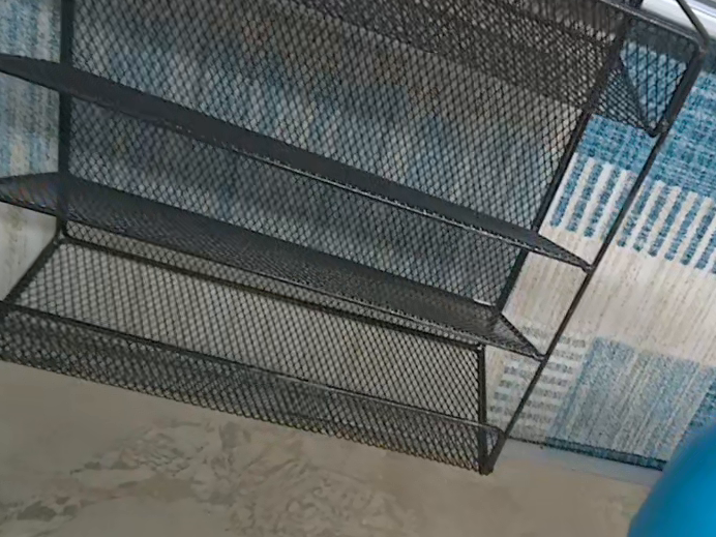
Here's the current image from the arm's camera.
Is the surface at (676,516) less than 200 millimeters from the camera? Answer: no
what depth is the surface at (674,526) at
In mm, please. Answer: 314 millimeters
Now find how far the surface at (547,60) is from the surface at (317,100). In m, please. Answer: 0.167 meters
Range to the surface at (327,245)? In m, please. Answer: 0.526 meters
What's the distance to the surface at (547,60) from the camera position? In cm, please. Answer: 42.1 centimeters
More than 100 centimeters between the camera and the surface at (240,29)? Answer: no
